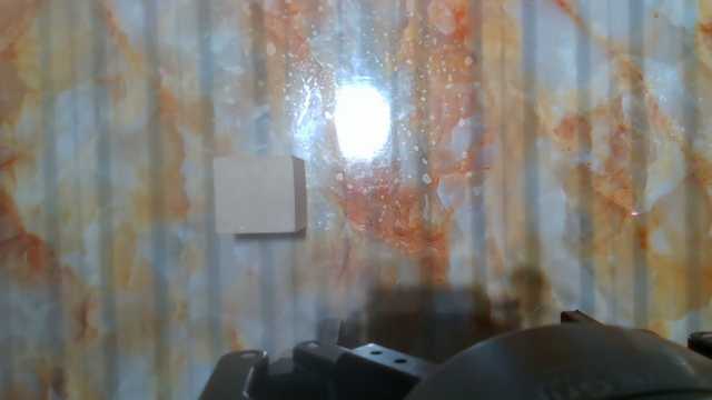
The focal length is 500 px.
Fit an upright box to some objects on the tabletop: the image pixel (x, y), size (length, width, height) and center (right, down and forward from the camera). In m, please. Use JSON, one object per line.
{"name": "white square block", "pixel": [253, 195], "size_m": [0.062, 0.056, 0.062], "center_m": [-0.071, -0.005, 0.399]}

